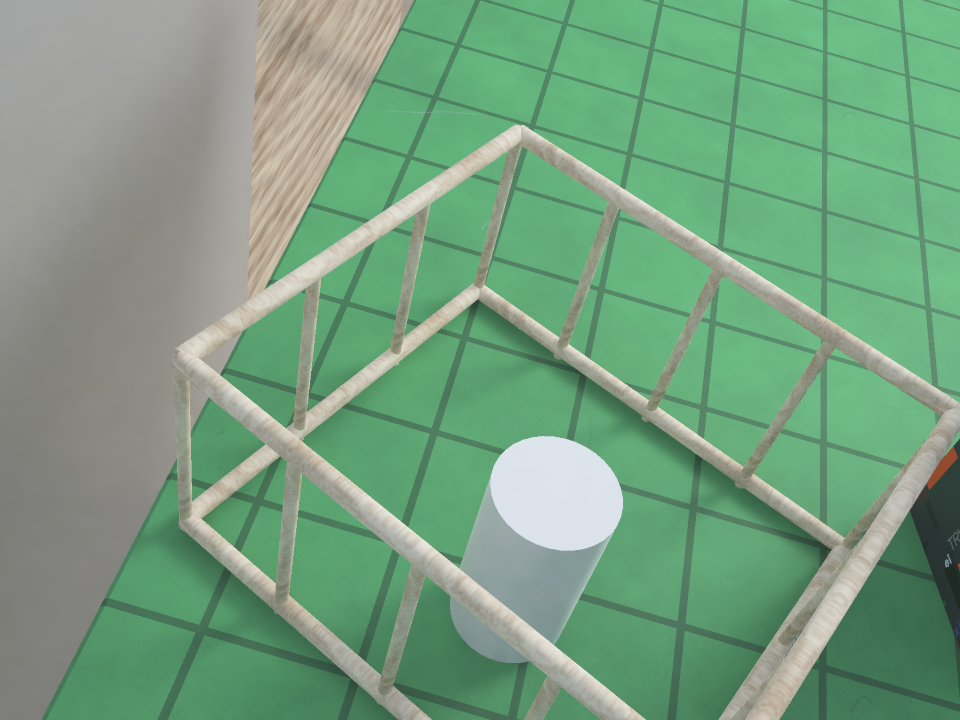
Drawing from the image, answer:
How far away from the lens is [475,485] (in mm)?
422

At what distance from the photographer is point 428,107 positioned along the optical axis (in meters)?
0.57

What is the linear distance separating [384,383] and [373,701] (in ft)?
0.44

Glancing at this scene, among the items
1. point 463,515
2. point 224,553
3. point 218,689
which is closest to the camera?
point 218,689

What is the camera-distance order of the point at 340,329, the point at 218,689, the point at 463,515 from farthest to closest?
the point at 340,329 → the point at 463,515 → the point at 218,689

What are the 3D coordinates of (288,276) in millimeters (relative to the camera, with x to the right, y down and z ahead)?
(-60, -26, 345)

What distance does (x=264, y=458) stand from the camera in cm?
40.3

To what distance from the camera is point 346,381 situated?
1.456ft

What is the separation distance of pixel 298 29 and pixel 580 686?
1852mm

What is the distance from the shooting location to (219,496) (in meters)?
0.39

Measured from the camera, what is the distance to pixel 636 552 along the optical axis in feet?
1.36

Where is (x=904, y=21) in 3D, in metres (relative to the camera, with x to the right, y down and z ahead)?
(0.284, -0.227, 0.731)

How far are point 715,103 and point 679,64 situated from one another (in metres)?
0.04

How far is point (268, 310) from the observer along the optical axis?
0.34 meters

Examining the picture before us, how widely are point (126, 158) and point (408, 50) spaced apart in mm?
305

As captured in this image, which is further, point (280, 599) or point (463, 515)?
point (463, 515)

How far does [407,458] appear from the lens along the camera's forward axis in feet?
1.39

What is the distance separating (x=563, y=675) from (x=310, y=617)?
0.394 feet

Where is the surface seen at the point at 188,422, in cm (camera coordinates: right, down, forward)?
(-9.1, 1.9, 34.1)

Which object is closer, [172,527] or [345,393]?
[172,527]

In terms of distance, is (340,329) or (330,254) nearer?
(330,254)

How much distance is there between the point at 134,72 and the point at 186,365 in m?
0.53

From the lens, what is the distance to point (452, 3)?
0.64m
